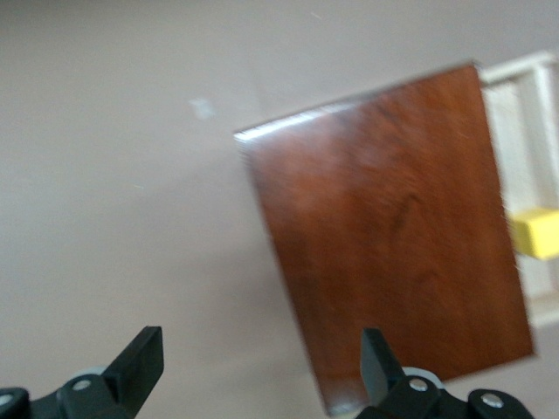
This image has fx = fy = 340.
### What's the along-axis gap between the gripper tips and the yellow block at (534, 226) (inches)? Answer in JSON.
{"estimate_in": 10.0}

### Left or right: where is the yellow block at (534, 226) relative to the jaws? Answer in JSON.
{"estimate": "right"}

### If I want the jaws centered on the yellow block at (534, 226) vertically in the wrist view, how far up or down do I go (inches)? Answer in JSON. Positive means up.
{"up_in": 0.9}

